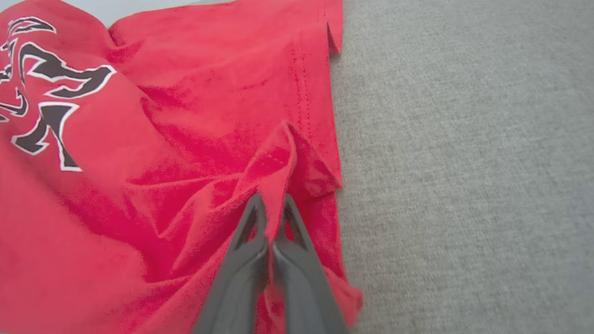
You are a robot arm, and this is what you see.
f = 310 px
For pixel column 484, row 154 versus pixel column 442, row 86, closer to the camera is pixel column 484, row 154.
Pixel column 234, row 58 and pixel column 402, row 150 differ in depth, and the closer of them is pixel column 402, row 150.
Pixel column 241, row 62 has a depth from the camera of 17.8 cm.
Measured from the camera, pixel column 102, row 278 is 12.7 cm away.
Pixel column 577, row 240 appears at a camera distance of 11.3 cm.
